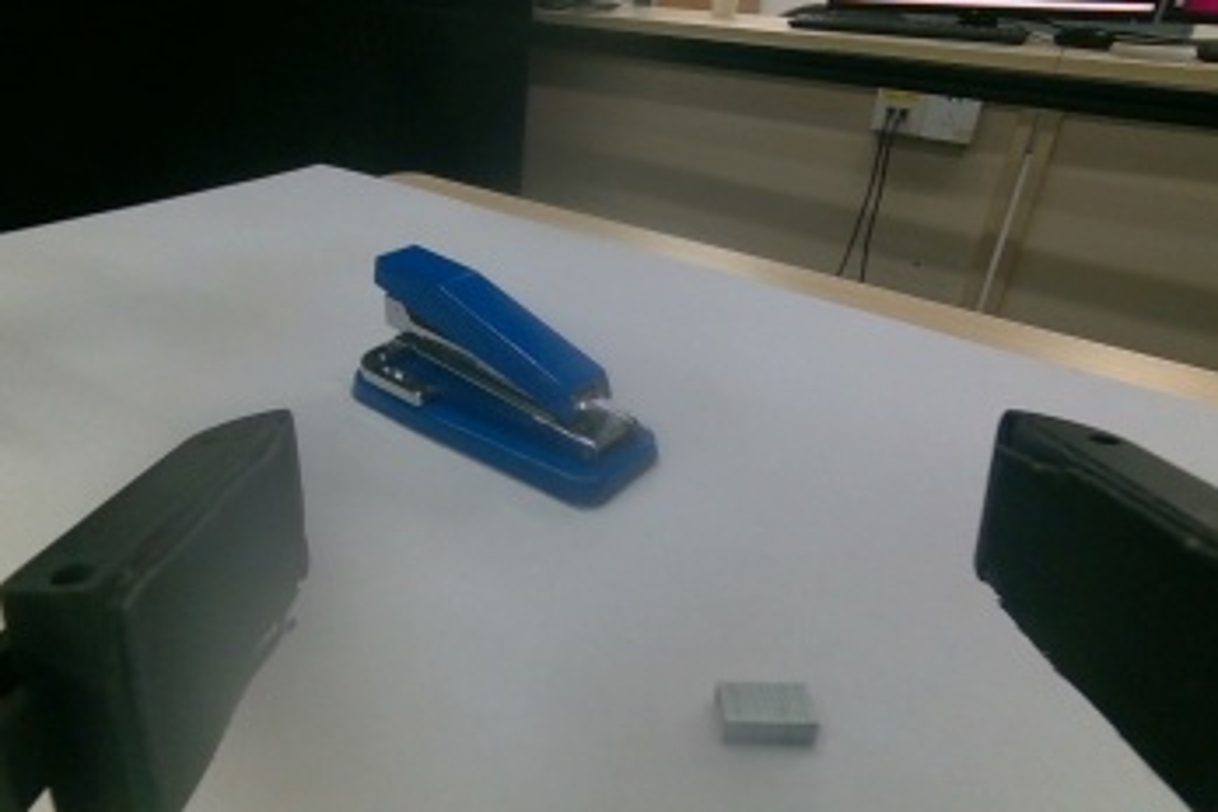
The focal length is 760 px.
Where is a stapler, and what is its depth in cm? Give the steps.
Pixel: (477, 379)
Opposite edges: (469, 453), (536, 319)
Span in the image = sqrt((536 - 469)**2 + (453 - 319)**2) = 150 px
True span ~ 5.8 cm
Distance from the camera = focal length * true span / span in the image = 760 * 5.8 / 150 = 29.4 cm
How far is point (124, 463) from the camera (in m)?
0.28
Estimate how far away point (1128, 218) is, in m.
1.26
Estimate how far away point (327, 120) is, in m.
1.06
